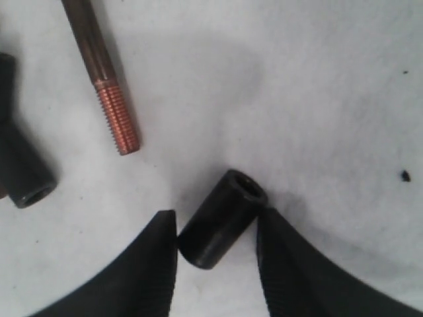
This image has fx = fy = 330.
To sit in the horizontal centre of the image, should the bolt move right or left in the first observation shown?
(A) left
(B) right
B
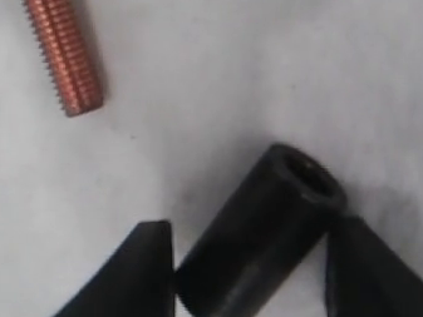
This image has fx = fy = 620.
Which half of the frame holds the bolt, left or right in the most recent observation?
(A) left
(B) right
A
